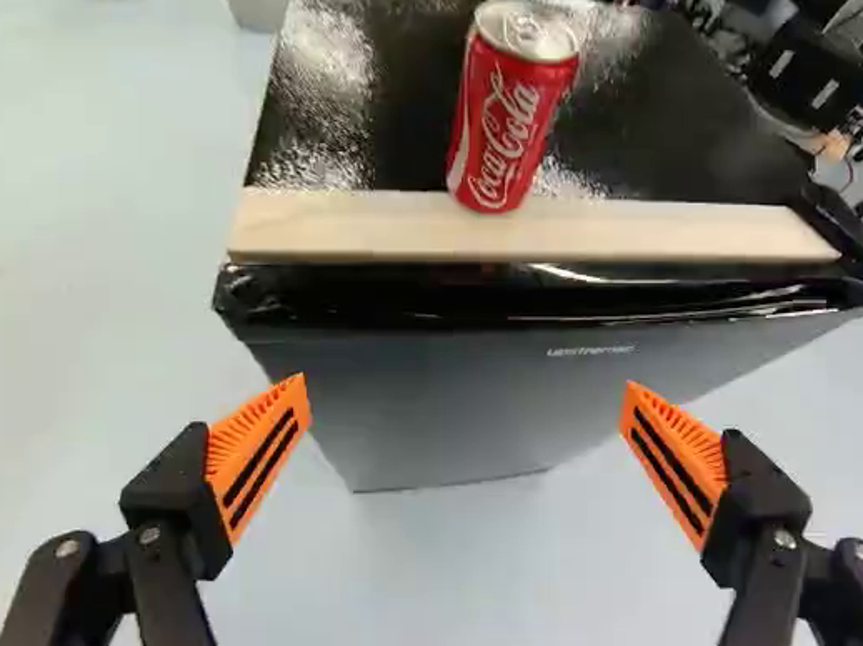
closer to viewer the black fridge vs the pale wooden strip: The pale wooden strip
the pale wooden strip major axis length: 425 mm
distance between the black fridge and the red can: 217 mm
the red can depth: 205 mm
